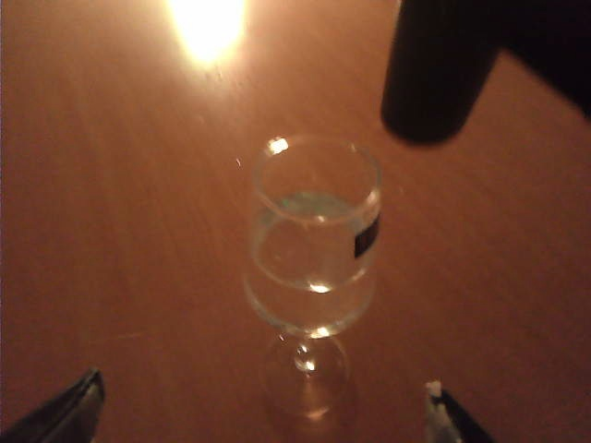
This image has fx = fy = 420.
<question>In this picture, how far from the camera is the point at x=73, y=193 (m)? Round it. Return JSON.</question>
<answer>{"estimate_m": 0.50}</answer>
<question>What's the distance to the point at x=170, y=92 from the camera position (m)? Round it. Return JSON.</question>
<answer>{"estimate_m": 0.64}</answer>
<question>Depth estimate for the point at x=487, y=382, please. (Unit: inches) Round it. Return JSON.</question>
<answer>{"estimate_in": 14}</answer>
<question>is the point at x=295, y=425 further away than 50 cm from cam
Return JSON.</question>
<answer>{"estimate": false}</answer>
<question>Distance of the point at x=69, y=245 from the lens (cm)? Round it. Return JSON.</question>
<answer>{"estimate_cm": 44}</answer>
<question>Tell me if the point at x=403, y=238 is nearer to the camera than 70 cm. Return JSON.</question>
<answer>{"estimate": true}</answer>
